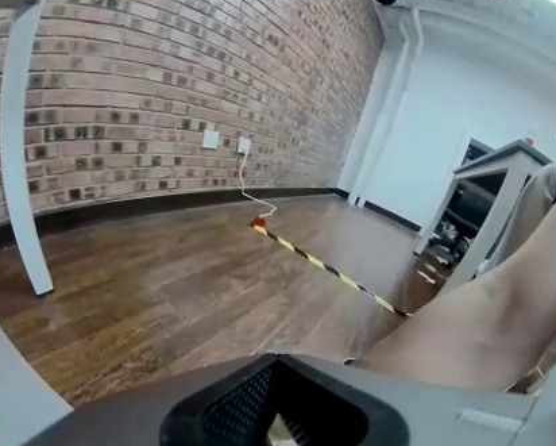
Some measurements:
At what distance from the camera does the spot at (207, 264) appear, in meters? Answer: I'd estimate 0.695 m.
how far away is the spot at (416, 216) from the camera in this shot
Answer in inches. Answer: Estimated at 90.2 in.
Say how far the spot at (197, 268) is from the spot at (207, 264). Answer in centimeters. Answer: The distance is about 4.3 cm.
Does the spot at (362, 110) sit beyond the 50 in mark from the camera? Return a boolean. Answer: true
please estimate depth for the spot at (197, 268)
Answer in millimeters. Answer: 658 mm, roughly.
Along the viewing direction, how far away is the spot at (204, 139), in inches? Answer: I'd say 40.2 in.
